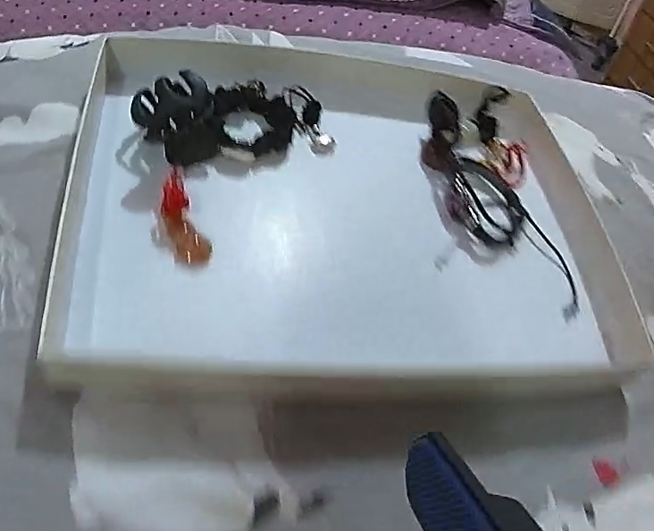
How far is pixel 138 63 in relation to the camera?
13.42 inches

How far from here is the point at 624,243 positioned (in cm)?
39.4

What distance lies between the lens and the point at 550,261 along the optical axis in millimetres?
353

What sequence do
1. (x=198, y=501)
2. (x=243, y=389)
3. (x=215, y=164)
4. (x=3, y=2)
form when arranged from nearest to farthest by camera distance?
(x=198, y=501) < (x=243, y=389) < (x=215, y=164) < (x=3, y=2)

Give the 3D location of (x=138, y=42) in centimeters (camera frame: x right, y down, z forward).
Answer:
(-11.8, -15.1, 33.3)

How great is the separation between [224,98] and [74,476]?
245mm

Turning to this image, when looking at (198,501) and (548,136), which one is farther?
(548,136)

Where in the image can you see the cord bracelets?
[482, 191]

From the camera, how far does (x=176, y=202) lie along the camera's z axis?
0.277 m

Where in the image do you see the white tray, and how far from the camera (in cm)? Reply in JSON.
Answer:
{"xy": [322, 375], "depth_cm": 22.4}

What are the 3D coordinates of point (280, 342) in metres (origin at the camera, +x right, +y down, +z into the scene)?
(-0.022, 0.037, 0.262)

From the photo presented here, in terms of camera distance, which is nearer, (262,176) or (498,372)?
(498,372)

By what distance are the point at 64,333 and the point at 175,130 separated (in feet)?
0.436

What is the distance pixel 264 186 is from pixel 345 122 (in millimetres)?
93

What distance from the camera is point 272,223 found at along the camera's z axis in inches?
11.96

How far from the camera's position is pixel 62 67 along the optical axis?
13.44 inches

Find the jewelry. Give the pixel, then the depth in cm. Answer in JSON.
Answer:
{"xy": [223, 133], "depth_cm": 31.9}

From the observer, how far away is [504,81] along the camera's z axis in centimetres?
48.0

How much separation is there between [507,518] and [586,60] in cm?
300.0

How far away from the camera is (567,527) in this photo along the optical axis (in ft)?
0.803
